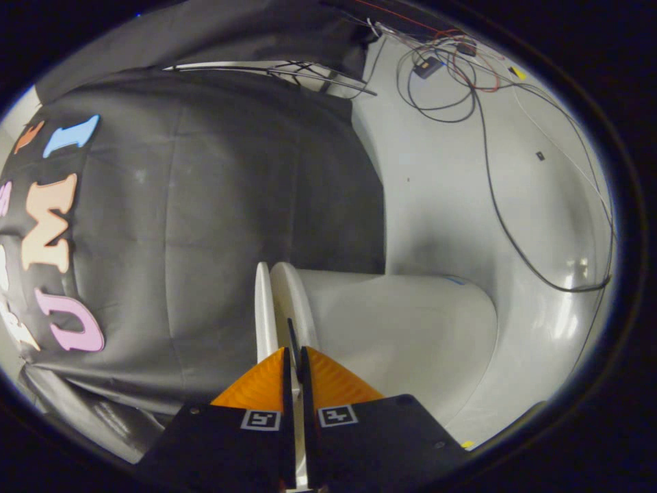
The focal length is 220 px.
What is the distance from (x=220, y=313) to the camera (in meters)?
0.494

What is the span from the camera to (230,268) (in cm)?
49.1

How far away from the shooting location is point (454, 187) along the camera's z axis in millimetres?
353

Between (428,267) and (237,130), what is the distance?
0.600m

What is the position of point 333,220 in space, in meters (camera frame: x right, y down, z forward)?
(0.014, -0.075, 0.559)

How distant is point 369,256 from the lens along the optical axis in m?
0.584

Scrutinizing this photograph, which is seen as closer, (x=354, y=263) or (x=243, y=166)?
(x=243, y=166)

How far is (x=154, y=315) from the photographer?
0.434 meters

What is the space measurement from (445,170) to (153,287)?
0.752m

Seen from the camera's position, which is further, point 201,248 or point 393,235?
point 393,235

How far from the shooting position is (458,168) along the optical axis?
0.335 m

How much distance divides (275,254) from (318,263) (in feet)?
0.363

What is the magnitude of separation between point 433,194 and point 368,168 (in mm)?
251

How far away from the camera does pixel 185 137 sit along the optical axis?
0.425 metres

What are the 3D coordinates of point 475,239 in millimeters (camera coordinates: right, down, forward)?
(254, -14, 312)

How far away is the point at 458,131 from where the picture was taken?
0.310 m

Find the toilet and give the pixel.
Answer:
[399,322]
